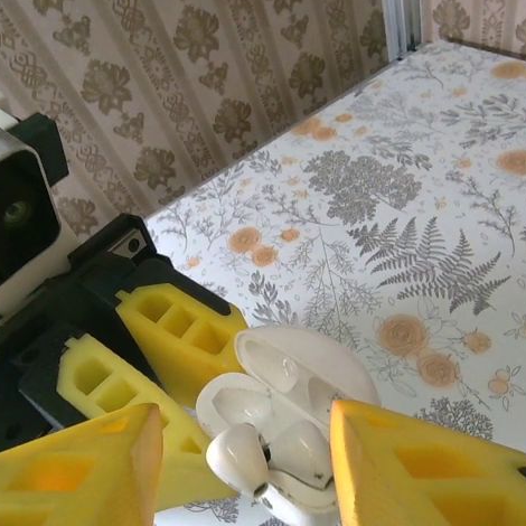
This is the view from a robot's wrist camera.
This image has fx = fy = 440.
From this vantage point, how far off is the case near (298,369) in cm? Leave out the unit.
12.2
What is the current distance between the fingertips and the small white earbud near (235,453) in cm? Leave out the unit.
1.6
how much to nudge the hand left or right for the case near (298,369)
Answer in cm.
right by 1.5
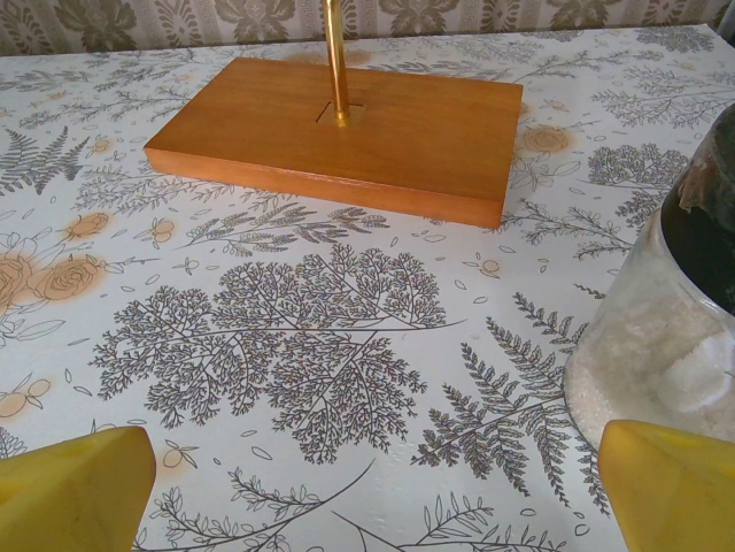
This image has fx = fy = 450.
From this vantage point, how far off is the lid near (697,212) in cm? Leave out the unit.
9.7
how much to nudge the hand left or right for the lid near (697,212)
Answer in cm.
right by 7.0
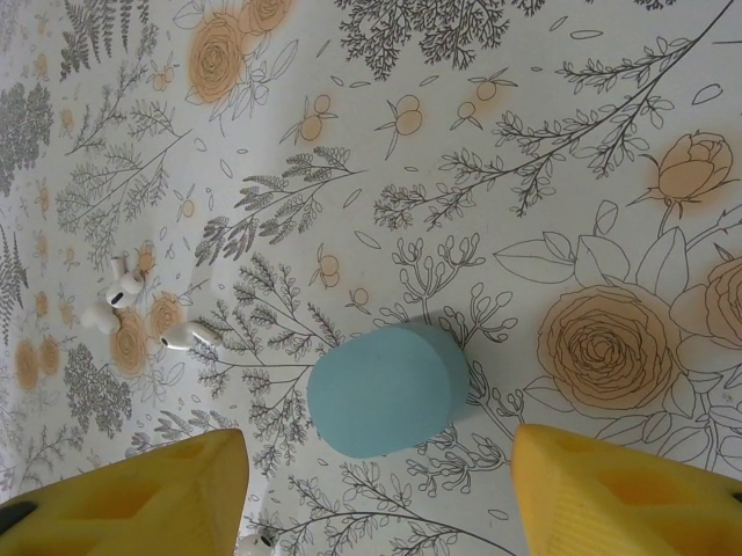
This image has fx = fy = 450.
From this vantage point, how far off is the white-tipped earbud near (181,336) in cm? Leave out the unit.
23.0
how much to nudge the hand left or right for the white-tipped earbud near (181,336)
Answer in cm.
left by 9.9
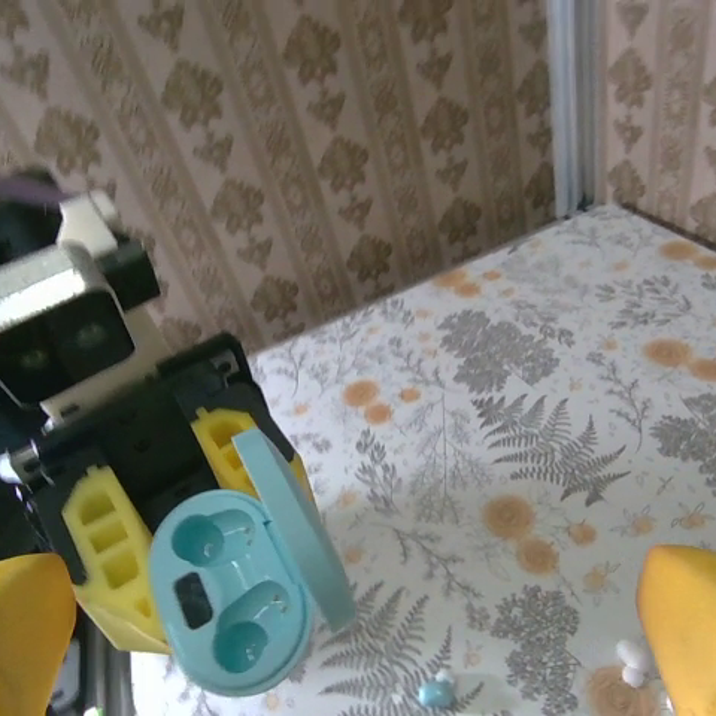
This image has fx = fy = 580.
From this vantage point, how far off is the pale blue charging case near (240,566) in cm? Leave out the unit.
16.9
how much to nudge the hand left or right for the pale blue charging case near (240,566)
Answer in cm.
left by 3.2
